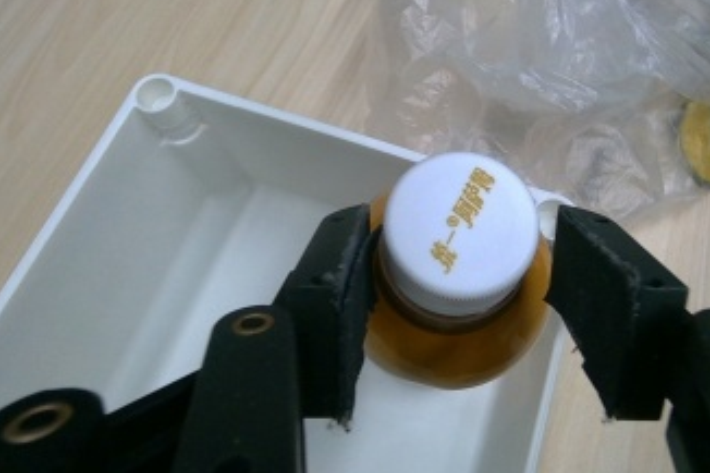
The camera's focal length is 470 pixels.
Is the white cap located at (458,232) less broad than 0.01 meters?
a. No
b. Yes
a
In the wrist camera's frame, what's the left/right, up/down and forward/back translation from the bottle located at (462,260) to the white cap located at (458,232)?
0.001 meters left, 0.005 meters up, 0.002 meters forward.
